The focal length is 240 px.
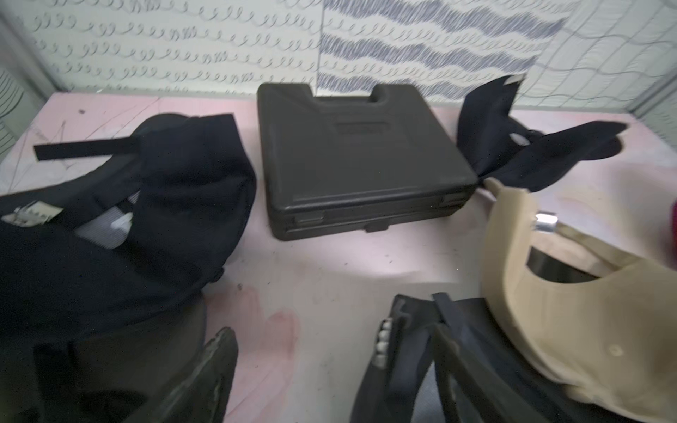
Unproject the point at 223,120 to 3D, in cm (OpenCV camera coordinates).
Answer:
(-9.7, -7.0, 20.9)

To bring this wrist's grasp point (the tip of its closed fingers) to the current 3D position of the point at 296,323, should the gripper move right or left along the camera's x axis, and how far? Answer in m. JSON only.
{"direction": "left", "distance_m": 0.034}

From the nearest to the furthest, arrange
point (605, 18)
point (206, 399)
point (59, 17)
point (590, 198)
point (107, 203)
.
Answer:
1. point (206, 399)
2. point (107, 203)
3. point (59, 17)
4. point (590, 198)
5. point (605, 18)

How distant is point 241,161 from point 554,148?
35.7 centimetres

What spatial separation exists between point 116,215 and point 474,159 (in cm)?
40.5

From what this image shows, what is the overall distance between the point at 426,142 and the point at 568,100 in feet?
1.793

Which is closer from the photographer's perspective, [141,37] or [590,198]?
[141,37]

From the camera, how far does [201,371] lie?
0.235ft

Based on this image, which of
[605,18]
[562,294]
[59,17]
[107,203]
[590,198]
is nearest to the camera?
[107,203]

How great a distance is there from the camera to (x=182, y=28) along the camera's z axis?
325mm

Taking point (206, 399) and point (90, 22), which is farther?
point (90, 22)

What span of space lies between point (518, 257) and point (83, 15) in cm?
53.9

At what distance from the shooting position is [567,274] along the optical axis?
0.243 meters

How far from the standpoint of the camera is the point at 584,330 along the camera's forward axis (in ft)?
0.725

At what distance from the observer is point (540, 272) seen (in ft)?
0.812

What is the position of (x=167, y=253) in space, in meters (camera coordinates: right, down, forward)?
(-0.136, 0.036, 0.194)

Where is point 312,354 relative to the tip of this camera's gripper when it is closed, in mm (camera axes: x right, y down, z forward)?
(-19, 69, 109)

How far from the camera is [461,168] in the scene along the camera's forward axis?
259 millimetres

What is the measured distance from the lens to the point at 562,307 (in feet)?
0.772

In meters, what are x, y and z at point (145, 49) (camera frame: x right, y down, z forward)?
(-0.268, -0.209, 0.337)

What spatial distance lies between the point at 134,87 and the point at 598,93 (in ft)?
3.124

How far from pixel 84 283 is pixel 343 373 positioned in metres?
0.198

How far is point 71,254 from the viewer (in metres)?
0.166

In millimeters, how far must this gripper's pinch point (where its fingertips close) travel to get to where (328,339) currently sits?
132

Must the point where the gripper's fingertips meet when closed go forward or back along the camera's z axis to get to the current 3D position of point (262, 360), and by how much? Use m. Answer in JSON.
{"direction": "forward", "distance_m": 0.102}

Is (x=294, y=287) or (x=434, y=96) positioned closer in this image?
(x=294, y=287)

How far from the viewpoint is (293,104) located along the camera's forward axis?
10.70 inches
